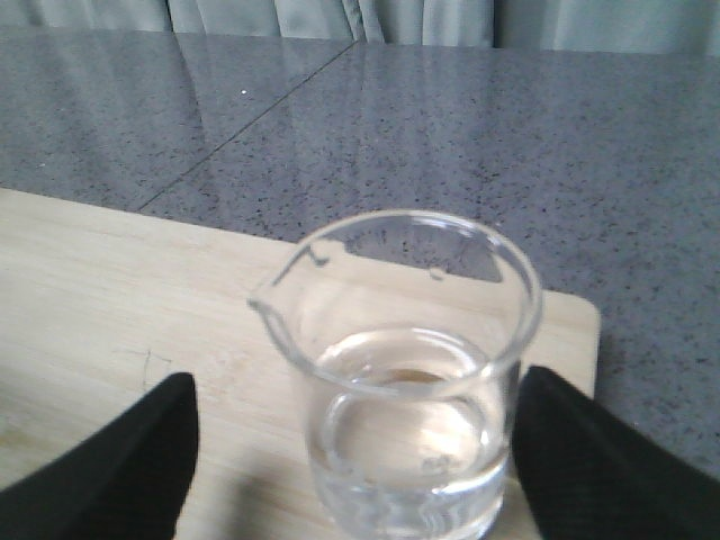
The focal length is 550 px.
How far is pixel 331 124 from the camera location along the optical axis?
35.6 cm

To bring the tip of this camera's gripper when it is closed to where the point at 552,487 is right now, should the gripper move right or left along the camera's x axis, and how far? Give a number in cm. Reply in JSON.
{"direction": "right", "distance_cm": 3.3}

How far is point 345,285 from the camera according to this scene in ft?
0.374

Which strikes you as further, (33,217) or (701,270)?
(33,217)

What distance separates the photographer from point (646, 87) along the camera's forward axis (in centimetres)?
36.8

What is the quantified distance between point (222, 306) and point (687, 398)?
0.495 ft

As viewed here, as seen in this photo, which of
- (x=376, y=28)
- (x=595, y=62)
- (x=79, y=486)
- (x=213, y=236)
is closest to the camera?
(x=79, y=486)

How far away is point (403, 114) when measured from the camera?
1.181ft

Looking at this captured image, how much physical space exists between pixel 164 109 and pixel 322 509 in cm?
33.8

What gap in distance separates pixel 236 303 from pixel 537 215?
144 mm

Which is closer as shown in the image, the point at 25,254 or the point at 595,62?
the point at 25,254

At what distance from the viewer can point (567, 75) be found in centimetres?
39.5

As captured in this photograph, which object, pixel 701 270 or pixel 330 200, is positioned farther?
pixel 330 200

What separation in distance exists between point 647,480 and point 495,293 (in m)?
0.114

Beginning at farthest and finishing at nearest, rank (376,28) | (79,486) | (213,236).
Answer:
1. (376,28)
2. (213,236)
3. (79,486)

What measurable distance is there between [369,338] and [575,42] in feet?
1.290

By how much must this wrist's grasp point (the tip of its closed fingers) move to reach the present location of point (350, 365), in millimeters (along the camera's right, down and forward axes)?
(-4, -5, 19)

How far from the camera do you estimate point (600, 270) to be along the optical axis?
0.219m

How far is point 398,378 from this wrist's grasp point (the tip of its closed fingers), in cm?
2.3

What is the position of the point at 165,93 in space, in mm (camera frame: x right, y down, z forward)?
(-150, -124, 420)

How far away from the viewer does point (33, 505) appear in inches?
2.71

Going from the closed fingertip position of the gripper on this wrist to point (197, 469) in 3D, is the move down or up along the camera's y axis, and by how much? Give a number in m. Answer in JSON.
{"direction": "down", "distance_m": 0.022}

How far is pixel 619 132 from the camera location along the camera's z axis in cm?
31.8

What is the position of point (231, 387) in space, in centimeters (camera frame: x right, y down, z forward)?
(-3.9, 3.8, 16.1)

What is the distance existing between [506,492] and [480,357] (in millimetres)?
39

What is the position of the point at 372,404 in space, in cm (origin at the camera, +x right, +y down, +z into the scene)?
(0.2, 2.8, 10.6)

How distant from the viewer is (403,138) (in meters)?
0.330
